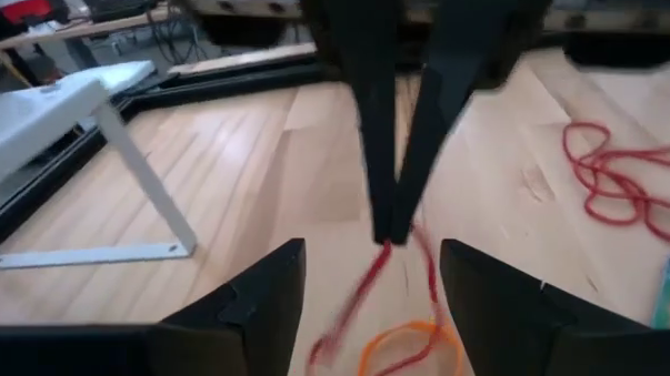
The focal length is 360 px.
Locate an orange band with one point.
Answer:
[401,349]

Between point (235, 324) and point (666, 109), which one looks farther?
point (666, 109)

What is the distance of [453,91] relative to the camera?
101mm

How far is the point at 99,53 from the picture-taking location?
226.0 centimetres

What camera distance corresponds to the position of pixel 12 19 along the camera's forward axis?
1.952m

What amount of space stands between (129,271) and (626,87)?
467 mm

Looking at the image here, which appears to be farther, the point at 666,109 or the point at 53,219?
the point at 53,219

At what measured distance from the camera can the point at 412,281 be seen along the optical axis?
219mm

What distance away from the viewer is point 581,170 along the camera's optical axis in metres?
0.262

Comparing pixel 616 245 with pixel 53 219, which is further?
pixel 53 219

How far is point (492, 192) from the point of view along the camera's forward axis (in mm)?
263

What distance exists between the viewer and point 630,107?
1.016 feet

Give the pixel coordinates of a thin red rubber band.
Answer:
(367, 283)

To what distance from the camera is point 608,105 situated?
317mm

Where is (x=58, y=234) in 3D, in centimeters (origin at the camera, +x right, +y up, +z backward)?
(-25.7, -4.3, -33.5)

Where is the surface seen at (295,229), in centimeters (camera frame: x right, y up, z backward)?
(-3.0, -3.2, -27.6)

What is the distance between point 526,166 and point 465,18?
0.215 m

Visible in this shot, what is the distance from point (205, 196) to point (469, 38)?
28.7 centimetres

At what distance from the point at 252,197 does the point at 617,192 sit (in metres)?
0.276
